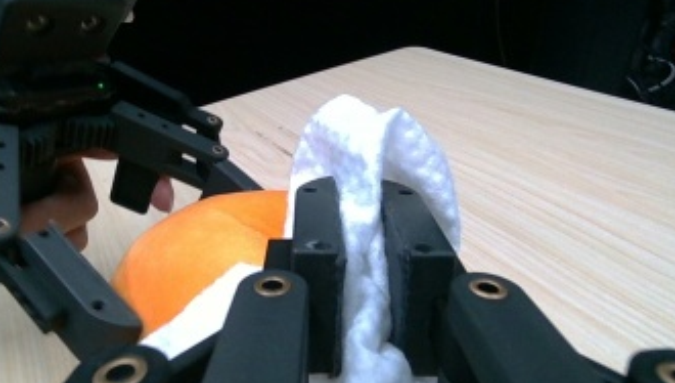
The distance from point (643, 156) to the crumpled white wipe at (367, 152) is 38 centimetres.
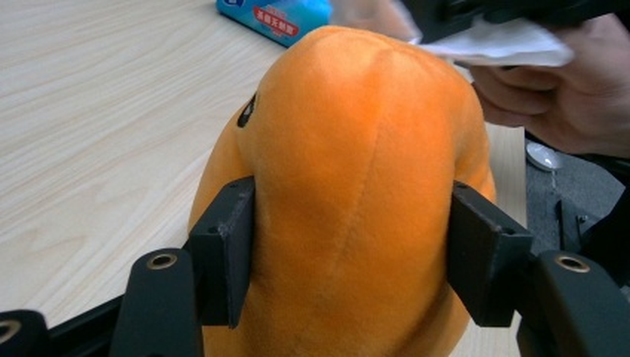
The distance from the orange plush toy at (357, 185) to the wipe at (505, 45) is 10 centimetres.
